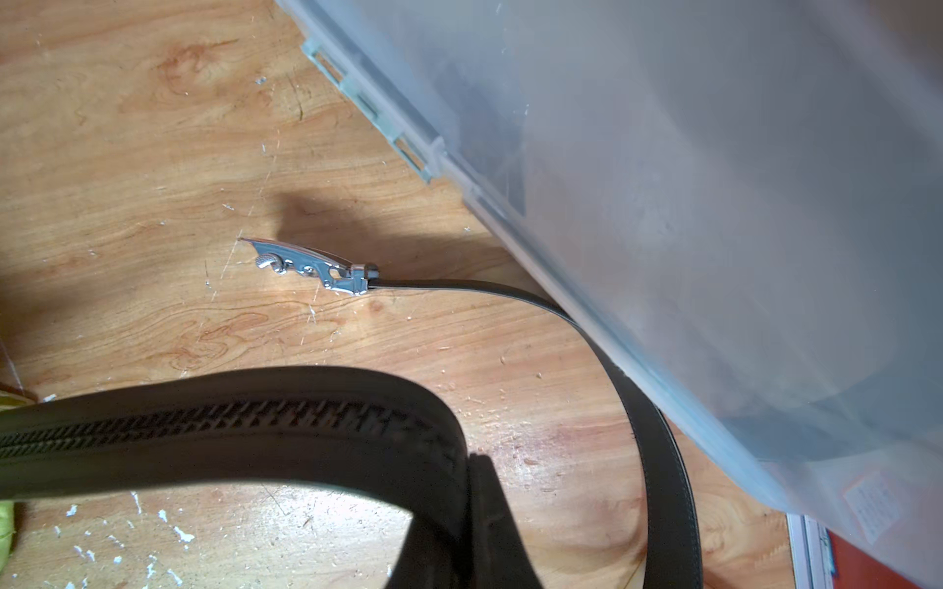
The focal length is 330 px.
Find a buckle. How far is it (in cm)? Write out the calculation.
Location: (310, 268)
Opposite edges: (257, 253), (369, 281)
Span in the image = √((369 - 257)² + (281 - 253)²) = 115 px
Real span ≈ 7.3 cm
Depth = focal length · real span / span in the image = 330 · 7.3 / 115 = 20.9 cm
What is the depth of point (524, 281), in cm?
23.3
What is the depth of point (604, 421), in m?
0.238
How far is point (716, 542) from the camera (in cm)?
23.9
